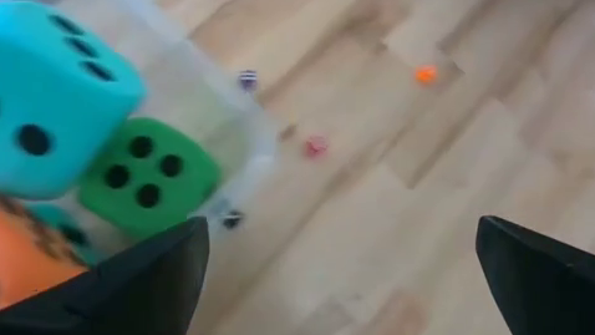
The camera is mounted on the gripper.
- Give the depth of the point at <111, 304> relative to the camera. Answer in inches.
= 2.5
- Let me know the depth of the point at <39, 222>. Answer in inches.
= 9.3
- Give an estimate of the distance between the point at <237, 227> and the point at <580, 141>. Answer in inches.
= 15.5
